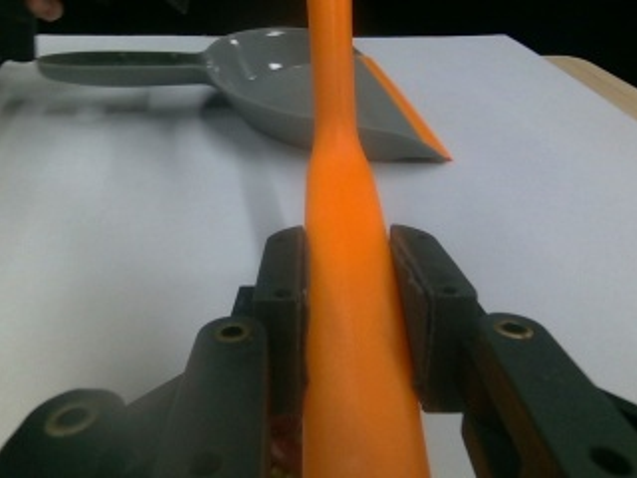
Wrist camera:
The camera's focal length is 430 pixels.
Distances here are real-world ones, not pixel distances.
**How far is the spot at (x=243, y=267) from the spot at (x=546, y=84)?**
approx. 13 in

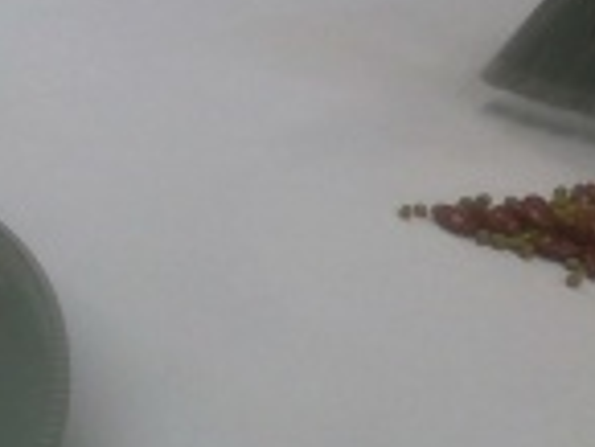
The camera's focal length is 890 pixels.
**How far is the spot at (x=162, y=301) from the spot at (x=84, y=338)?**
approx. 1 in

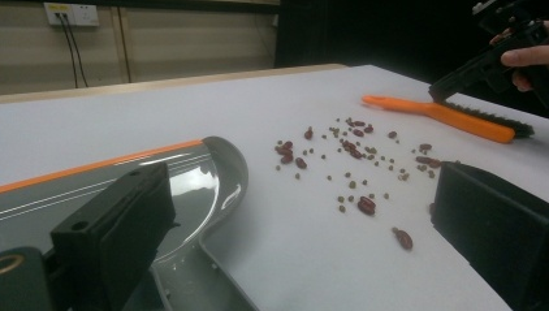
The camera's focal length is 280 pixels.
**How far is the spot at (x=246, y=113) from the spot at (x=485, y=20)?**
approx. 14 in

